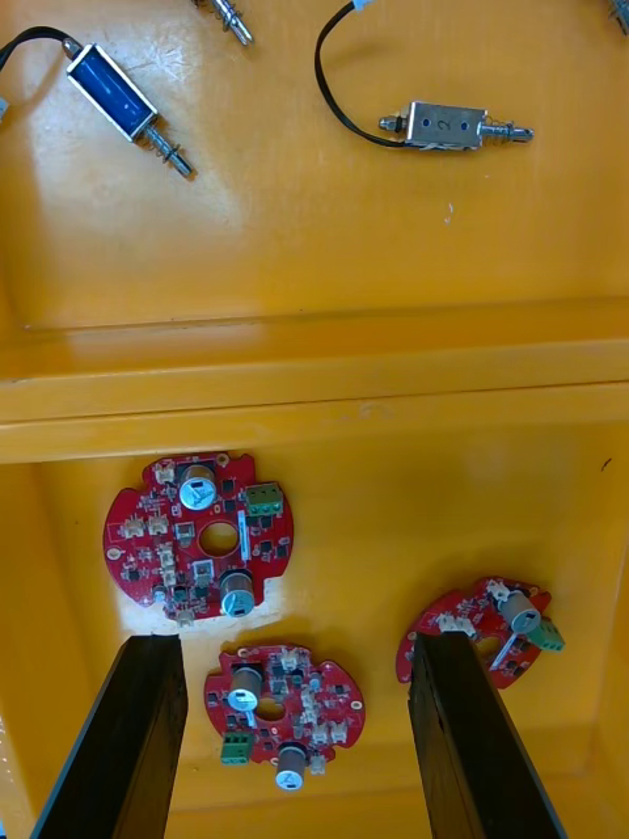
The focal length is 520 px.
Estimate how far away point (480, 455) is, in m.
0.253
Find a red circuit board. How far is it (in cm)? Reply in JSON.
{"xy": [136, 538], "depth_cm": 24.4}
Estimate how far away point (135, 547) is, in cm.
24.5
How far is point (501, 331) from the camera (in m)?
0.192
